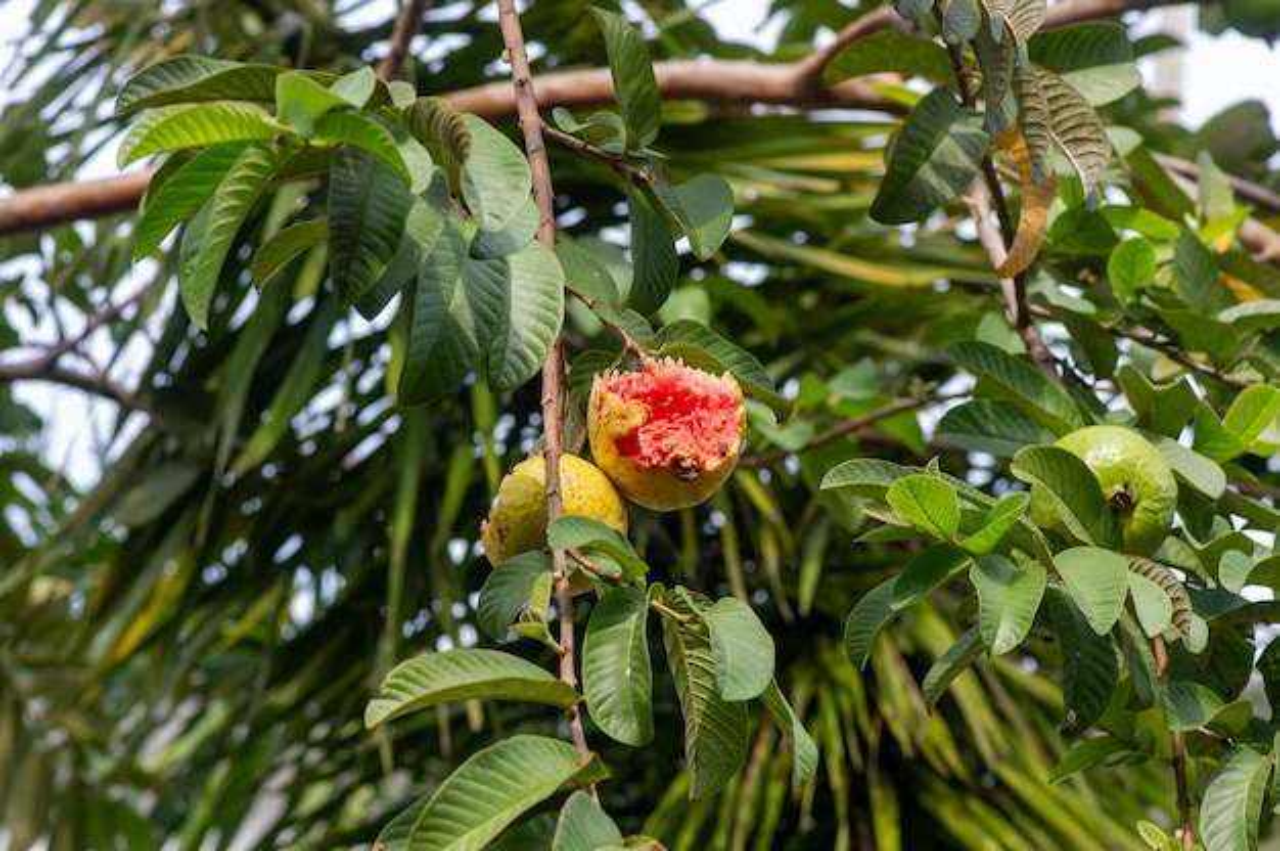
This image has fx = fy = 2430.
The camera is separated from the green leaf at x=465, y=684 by 97.5 centimeters.
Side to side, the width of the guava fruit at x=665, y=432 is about 6.9 centimeters.
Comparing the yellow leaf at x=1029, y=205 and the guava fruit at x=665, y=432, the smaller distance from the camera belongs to the guava fruit.
